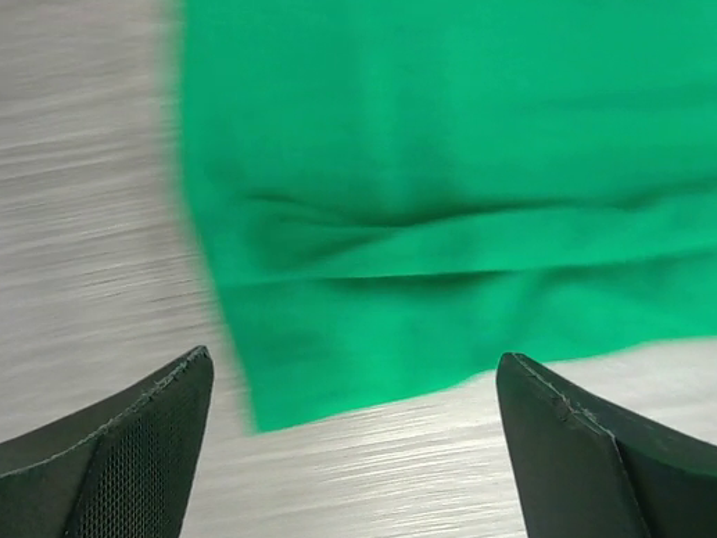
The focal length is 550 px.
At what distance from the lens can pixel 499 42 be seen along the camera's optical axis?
22.9cm

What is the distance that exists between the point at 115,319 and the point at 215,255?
0.198 feet

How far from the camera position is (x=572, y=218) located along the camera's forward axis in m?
0.232

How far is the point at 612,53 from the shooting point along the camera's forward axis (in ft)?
0.742

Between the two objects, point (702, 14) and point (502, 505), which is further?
point (502, 505)

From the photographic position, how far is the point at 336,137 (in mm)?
237

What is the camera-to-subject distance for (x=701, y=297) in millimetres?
233

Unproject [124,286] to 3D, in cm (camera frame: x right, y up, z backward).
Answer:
(-11.1, -0.8, -25.9)

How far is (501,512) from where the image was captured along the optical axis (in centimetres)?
26.2

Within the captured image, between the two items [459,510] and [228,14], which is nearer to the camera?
[228,14]

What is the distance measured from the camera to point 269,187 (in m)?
0.241

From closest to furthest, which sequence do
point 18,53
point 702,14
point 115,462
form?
1. point 115,462
2. point 702,14
3. point 18,53

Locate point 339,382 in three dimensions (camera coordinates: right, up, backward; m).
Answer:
(-0.009, -0.052, -0.250)

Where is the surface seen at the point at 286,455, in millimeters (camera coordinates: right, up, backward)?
(-36, -92, -266)

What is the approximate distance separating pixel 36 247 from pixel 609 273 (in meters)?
0.263

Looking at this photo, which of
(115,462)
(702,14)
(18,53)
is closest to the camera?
(115,462)

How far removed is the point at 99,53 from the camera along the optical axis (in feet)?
0.803

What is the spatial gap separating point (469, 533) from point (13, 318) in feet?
0.814

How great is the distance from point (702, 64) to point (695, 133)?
0.028m

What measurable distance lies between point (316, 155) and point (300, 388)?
10.5 cm

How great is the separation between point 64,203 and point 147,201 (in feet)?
0.130

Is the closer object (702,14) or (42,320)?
(702,14)

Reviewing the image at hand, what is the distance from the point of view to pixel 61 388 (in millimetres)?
268
